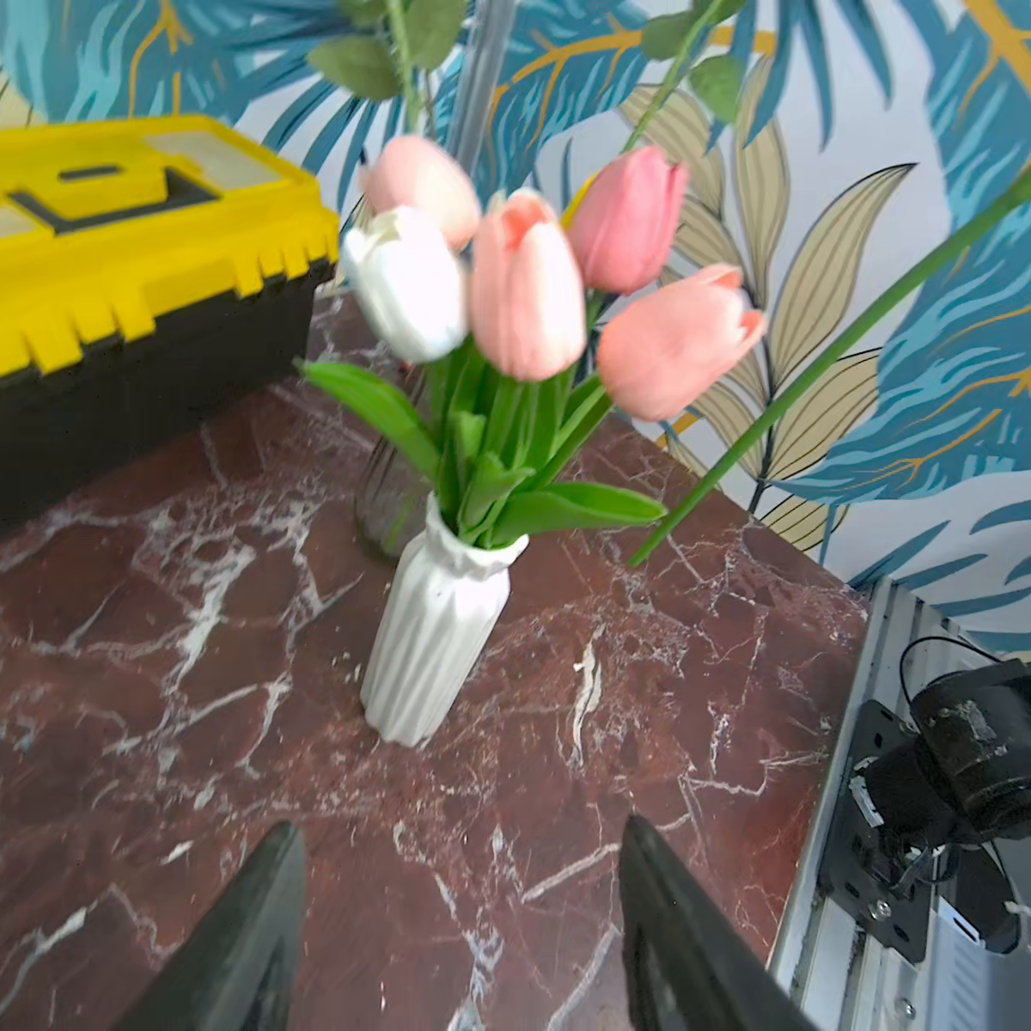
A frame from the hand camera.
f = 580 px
Edge to edge, how wide is the white tulip? [metres] Close to 0.031 m.
i need the depth for the white tulip
[metres] Approximately 0.162 m.
Based on this photo, what's the distance between the white tulip at (399, 263) and the ribbed white vase at (451, 588)? [metres] About 0.161 m.
